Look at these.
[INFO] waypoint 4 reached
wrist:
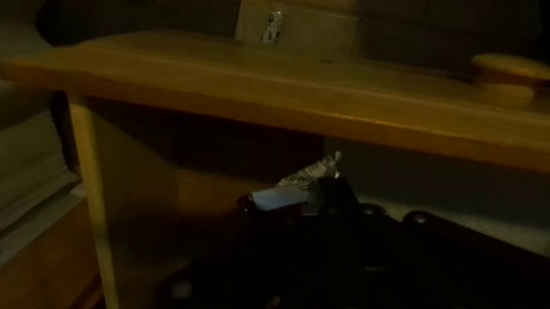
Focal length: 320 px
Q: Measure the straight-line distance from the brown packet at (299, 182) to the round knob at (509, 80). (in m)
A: About 0.139 meters.
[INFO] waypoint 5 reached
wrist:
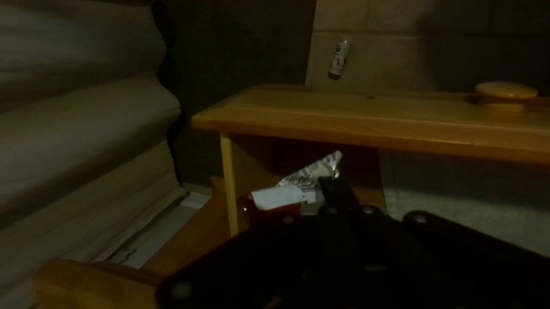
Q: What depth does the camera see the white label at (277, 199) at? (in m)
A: About 0.159 meters.
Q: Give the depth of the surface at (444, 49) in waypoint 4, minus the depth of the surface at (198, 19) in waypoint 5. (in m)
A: -0.222 meters.
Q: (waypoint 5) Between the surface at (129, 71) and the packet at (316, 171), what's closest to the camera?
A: The packet at (316, 171).
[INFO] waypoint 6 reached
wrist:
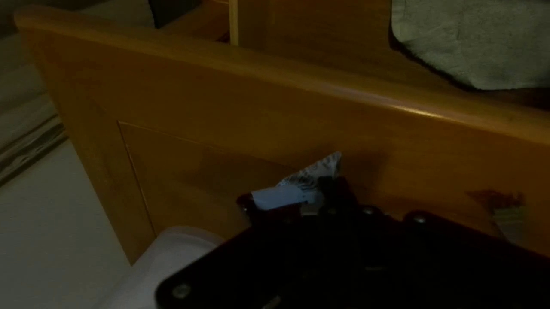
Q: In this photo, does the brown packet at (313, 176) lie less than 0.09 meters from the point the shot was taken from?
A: No.
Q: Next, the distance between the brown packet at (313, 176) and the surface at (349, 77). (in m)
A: About 0.101 meters.
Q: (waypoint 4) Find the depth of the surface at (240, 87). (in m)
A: About 0.148 meters.
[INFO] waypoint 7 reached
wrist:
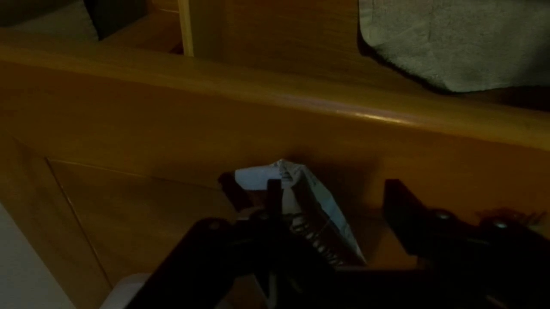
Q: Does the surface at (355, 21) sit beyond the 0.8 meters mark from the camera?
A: No.
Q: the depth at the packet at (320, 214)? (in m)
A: About 0.195 meters.
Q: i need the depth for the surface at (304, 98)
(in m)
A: About 0.187 meters.
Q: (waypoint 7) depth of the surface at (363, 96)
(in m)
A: About 0.188 meters.
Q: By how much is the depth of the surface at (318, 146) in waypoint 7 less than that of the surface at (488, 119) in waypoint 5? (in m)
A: 0.049 meters.
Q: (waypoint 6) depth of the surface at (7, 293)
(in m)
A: About 0.584 meters.
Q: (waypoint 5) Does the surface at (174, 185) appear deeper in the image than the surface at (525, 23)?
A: Yes.
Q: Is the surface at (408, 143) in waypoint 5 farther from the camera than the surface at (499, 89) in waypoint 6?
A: No.
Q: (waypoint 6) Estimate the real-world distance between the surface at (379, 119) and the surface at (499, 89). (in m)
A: About 0.293 meters.
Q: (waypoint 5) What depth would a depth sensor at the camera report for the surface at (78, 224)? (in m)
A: About 0.811 meters.
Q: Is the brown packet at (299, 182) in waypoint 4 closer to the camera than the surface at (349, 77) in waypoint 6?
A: Yes.
